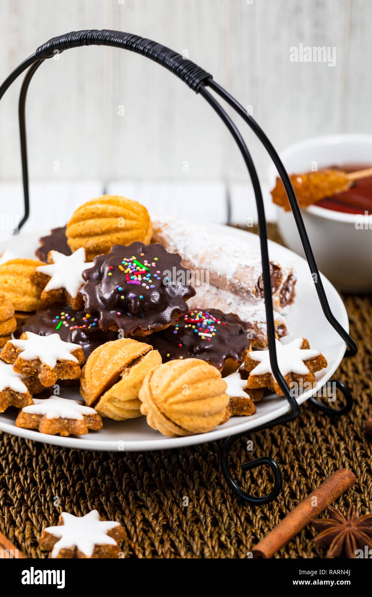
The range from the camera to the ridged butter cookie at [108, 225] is 49 centimetres.
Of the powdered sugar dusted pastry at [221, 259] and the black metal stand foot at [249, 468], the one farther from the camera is the powdered sugar dusted pastry.
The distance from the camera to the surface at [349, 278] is 58 centimetres.
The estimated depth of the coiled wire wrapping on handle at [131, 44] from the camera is 40 centimetres.
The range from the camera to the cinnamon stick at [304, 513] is 41 centimetres.
